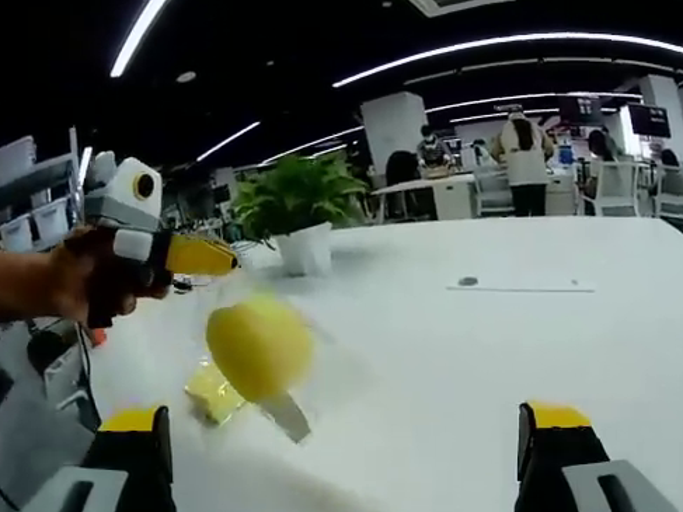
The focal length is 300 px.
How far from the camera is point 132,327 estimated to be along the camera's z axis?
0.746 metres

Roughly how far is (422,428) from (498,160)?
2754 millimetres

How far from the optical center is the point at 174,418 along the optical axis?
1.039 ft

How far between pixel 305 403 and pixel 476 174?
10.444 ft

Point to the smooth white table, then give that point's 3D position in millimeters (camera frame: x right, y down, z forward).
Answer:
(567,355), at (272, 113, 263)

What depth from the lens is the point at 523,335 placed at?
0.331m

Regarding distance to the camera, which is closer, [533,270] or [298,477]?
[298,477]

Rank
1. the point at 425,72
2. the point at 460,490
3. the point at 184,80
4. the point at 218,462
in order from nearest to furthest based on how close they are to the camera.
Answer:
the point at 460,490 → the point at 218,462 → the point at 184,80 → the point at 425,72

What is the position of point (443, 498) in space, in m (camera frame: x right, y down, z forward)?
(0.080, 0.187, 0.162)

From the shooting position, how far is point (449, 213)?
3.002 meters

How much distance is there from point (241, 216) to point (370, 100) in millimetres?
5198

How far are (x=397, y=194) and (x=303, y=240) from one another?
3.134m

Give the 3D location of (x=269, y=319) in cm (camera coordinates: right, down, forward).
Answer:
(-4.7, 4.1, 18.6)

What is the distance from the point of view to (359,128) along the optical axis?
536.9cm

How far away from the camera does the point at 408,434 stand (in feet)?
0.789

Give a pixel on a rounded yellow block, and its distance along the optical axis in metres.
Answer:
[260,345], 0.177 metres

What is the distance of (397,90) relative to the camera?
4.843 meters

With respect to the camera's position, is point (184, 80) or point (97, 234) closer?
point (97, 234)

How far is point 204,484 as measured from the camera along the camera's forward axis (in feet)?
0.682
